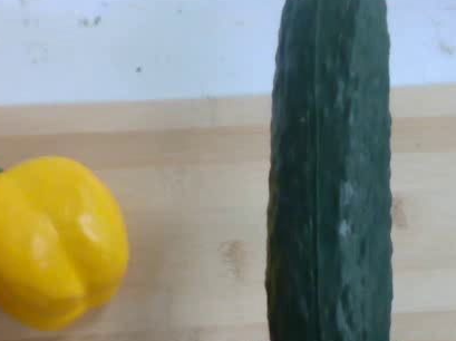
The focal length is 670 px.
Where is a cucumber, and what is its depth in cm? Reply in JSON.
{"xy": [330, 284], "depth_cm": 15.0}
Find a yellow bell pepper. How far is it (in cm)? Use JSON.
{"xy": [40, 226], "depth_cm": 29.9}
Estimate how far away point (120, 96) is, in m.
0.401
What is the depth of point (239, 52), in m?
0.415
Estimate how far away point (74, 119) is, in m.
0.390
